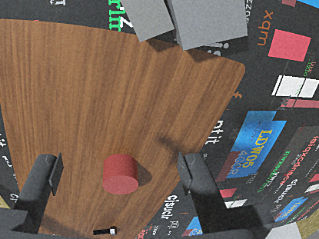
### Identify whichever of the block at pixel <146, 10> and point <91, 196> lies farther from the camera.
That would be point <91, 196>.

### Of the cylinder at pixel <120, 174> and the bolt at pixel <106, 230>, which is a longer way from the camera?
It's the bolt.

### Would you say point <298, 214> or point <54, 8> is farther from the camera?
Point <298, 214>.

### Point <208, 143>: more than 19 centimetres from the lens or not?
yep

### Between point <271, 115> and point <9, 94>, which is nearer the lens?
Point <9, 94> is the nearer one.

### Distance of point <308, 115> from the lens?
Point <308, 115> sits about 31.0 centimetres away.

